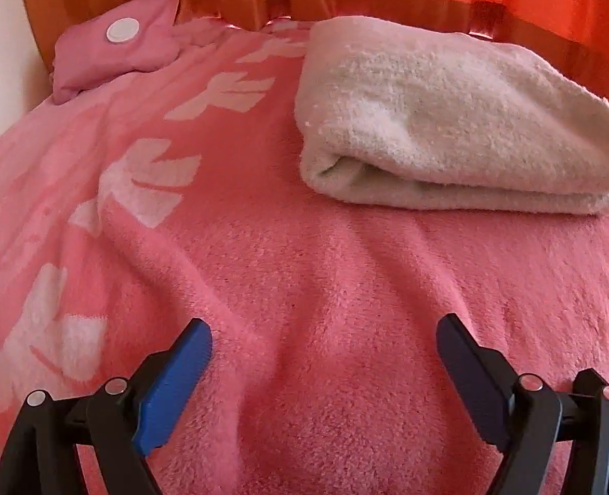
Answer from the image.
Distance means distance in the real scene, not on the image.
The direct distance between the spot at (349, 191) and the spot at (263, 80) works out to 8 inches.
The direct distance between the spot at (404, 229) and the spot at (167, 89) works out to 12 inches.
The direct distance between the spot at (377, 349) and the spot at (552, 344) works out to 4 inches.
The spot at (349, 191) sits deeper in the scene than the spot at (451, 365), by 3 inches.
